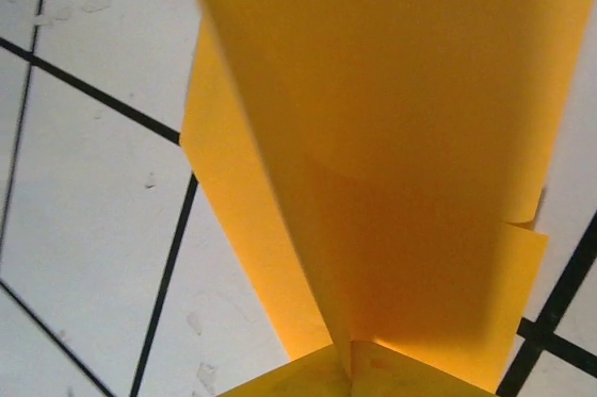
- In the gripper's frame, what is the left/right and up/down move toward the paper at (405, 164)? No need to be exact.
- 1 cm right / 4 cm up
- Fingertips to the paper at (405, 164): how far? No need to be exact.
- 5 cm
